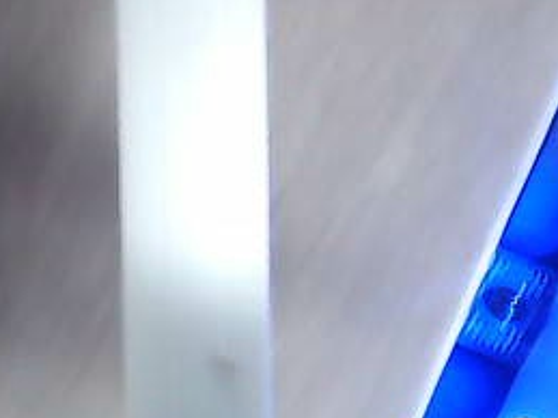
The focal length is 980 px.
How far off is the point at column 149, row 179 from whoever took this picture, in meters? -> Depth: 0.114 m.
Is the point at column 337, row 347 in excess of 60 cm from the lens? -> No.
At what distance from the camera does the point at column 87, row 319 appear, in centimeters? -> About 25.6 cm.
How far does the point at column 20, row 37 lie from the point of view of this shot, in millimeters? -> 260 mm.
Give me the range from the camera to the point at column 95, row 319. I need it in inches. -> I'd say 10.1 in.
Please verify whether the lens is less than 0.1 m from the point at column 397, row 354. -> No.
